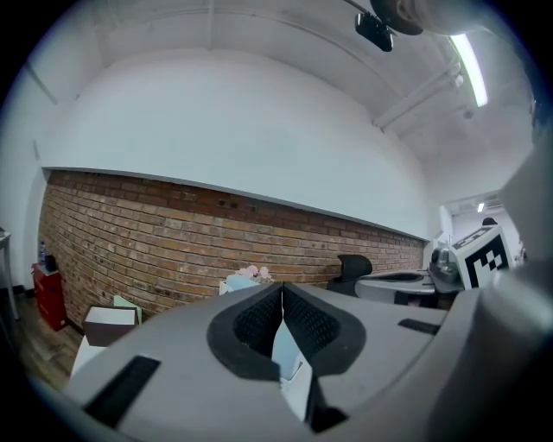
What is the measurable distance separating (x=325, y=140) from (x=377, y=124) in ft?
3.797

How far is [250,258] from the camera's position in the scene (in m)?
0.743

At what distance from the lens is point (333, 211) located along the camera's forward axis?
0.810m

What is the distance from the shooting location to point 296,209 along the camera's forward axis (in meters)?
0.879

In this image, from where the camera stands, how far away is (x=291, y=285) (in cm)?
9.9

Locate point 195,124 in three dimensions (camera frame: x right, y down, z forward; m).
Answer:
(-0.493, -0.566, 0.599)

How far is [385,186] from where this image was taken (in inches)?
42.91

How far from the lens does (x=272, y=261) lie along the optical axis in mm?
782

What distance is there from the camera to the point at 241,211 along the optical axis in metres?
0.763

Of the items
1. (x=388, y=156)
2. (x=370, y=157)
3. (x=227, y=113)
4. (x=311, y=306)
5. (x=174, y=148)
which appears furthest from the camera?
(x=388, y=156)

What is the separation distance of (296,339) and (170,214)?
0.850 meters

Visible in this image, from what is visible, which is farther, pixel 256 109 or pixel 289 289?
pixel 256 109

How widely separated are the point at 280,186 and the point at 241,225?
0.320m

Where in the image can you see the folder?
(235, 282)

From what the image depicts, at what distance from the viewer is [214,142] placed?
0.627 metres

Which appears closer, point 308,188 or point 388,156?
point 308,188

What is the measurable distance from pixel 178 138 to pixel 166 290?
2.870 ft

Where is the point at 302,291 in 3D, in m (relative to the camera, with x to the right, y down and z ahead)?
(0.018, 0.053, 0.087)
